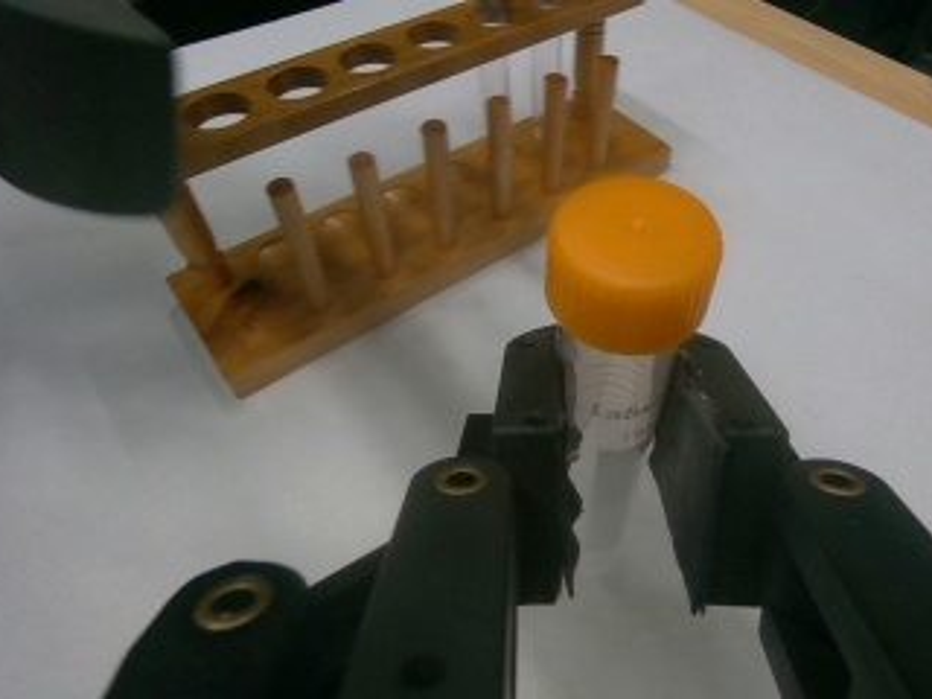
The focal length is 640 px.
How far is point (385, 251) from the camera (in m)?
0.258
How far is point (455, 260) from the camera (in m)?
0.277
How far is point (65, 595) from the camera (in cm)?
19.8
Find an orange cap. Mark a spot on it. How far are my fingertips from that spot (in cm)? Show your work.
Where the fingertips would meet: pixel (599, 385), depth ≈ 11.2 cm
Orange cap: pixel (633, 240), depth ≈ 5.9 cm
Forward = object depth − fingertip depth = 5.9 − 11.2 = -5.3 cm
Right of the fingertips ≈ -0.1 cm
Down from the fingertips ≈ -1.7 cm
Total distance = √(forward² + right² + down²) = √((-5.3)² + (-0.1)² + (-1.7)²) = 5.6 cm
